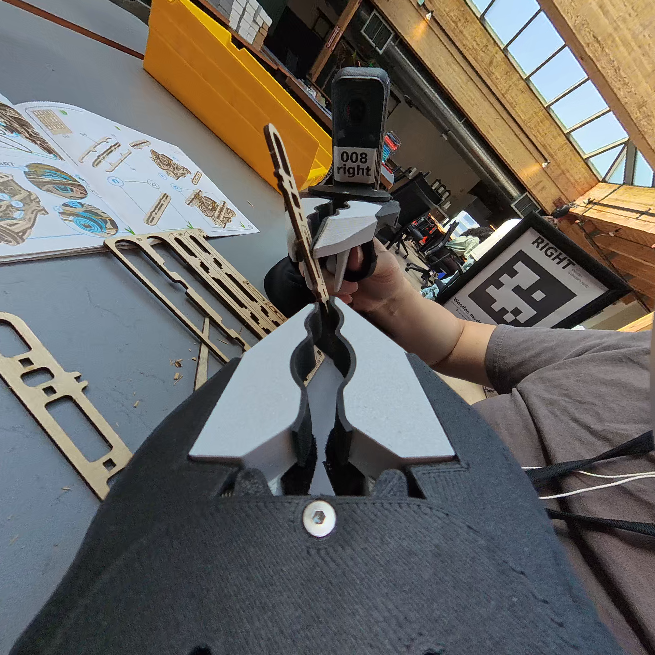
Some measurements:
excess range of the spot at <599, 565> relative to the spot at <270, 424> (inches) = 5
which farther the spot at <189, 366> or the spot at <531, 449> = spot at <531, 449>
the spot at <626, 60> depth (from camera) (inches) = 111
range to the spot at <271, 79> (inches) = 21
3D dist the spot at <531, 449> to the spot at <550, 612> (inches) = 11
